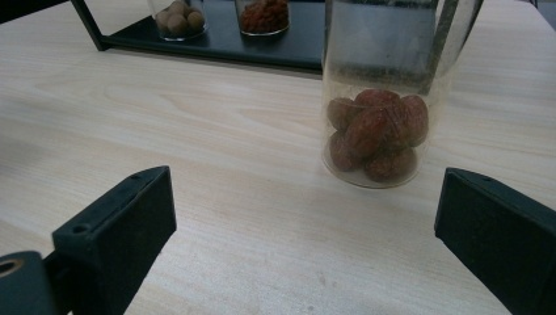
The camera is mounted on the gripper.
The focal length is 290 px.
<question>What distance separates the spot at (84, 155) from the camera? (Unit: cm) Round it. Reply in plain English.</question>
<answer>About 21 centimeters from the camera.</answer>
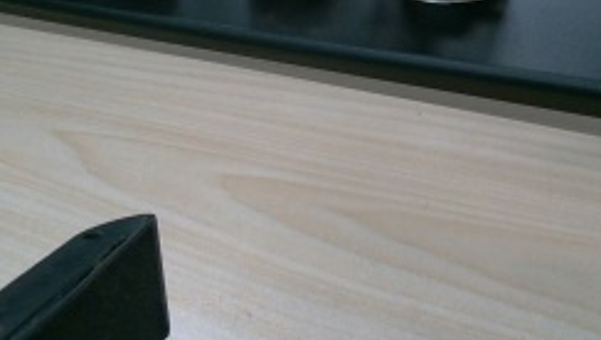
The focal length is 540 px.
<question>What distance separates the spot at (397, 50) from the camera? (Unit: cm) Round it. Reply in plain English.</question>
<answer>About 24 centimeters from the camera.</answer>
